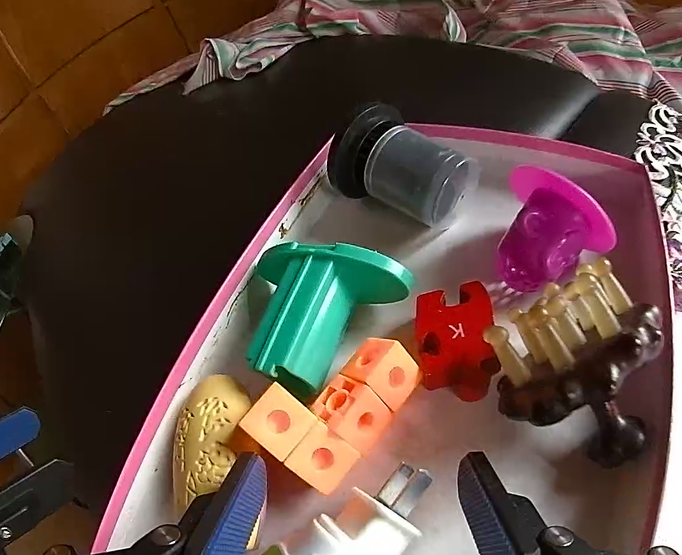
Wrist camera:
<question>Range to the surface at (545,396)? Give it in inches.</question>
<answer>Close to 3.7 inches.</answer>
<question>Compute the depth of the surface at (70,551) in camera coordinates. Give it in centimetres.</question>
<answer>5.5 centimetres.</answer>
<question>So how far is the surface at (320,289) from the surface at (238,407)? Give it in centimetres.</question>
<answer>Around 5.5 centimetres.</answer>
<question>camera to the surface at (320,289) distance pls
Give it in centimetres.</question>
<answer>The surface at (320,289) sits about 15.2 centimetres away.</answer>
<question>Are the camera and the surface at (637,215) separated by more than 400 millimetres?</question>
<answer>No.</answer>
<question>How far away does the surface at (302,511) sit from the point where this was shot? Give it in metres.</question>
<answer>The depth is 0.129 metres.</answer>
